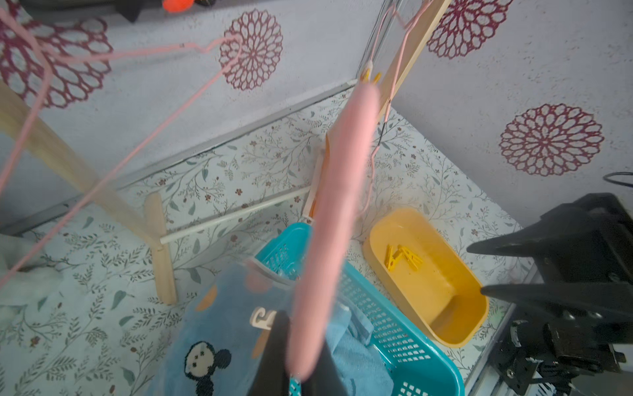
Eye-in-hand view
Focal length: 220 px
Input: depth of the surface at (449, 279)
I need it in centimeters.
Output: Around 49.7 centimeters.
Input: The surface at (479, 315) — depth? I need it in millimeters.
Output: Estimated at 424 millimeters.
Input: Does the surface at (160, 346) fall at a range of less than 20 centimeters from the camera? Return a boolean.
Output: false
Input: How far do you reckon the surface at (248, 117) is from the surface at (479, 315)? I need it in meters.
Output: Just about 0.693 meters.
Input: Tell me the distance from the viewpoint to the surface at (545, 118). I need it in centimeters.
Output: It's 53.2 centimeters away.
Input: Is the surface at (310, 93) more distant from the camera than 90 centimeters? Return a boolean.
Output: false
